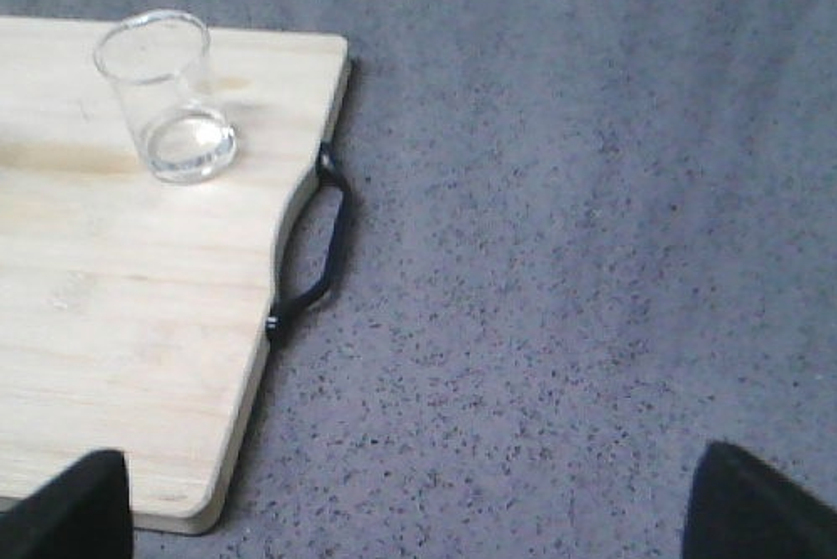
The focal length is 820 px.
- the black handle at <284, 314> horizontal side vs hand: left
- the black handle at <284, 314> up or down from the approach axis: down
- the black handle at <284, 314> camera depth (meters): 0.342
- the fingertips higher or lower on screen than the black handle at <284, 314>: lower
